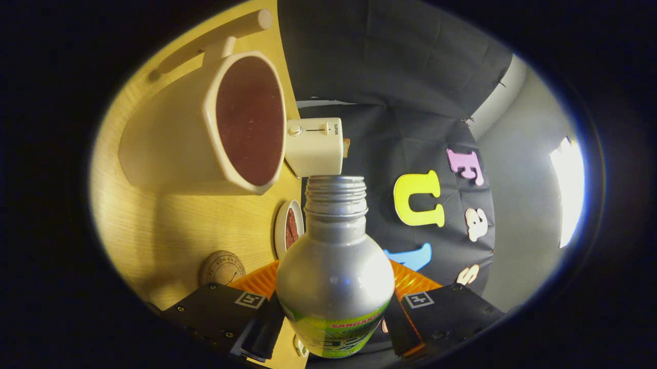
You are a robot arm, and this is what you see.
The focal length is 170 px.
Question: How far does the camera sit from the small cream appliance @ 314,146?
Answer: About 0.373 m.

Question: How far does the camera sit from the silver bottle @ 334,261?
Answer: About 0.071 m.

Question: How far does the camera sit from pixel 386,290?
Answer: About 0.071 m.

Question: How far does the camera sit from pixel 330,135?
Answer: About 0.382 m.

